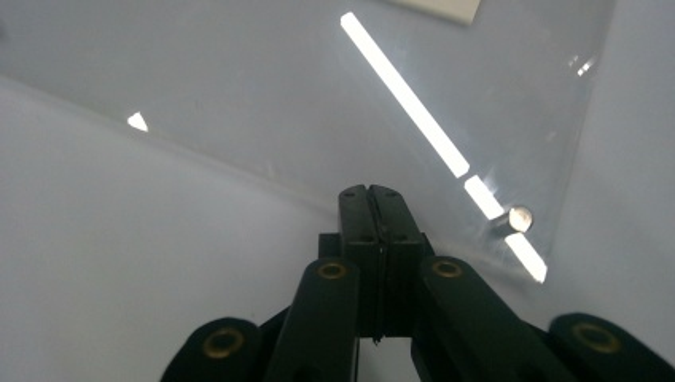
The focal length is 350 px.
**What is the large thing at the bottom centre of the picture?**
It is a robot gripper with its jaws together.

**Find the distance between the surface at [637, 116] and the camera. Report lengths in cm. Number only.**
12.5

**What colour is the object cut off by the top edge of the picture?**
Cream or off-white

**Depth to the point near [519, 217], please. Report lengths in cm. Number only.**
11.8

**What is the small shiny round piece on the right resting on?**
It is resting on a clear, see-through sheet.

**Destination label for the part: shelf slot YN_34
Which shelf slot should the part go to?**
YN_34

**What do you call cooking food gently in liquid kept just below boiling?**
Simmering

